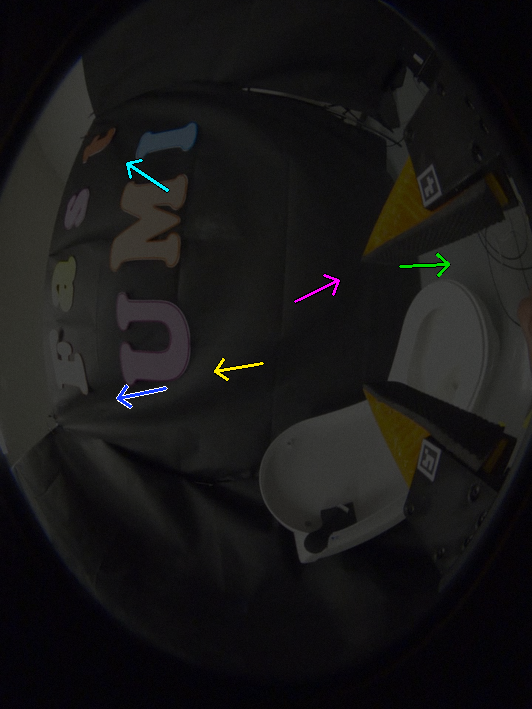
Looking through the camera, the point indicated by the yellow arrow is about 30.1 in away.
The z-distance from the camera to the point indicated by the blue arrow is 29.6 in.
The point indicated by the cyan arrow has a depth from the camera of 21.0 in.
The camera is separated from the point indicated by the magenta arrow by 28.9 in.
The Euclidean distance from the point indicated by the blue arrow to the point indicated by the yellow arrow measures 18.7 in.
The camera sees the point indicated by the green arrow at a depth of 23.0 in.
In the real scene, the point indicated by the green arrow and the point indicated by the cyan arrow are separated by 56.2 in, point to point.
